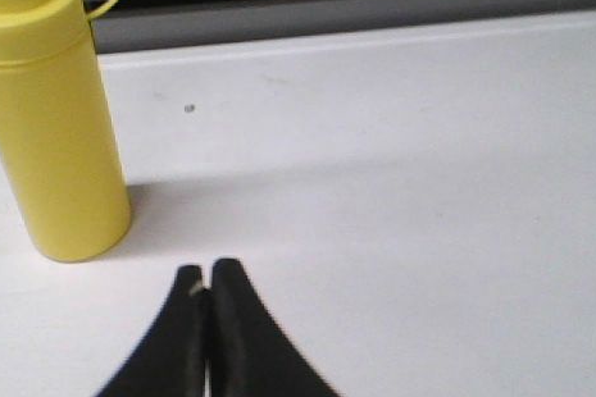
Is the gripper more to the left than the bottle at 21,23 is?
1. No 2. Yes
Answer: 1
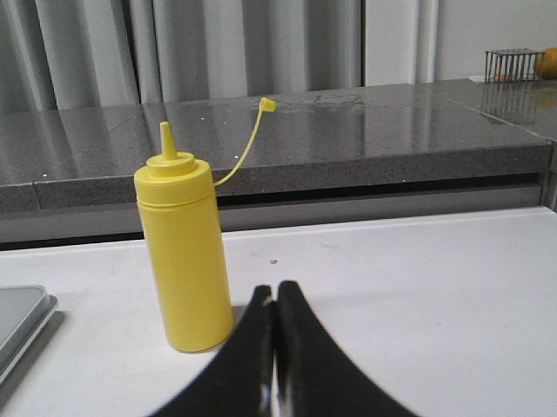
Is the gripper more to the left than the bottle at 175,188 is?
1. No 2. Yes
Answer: 1
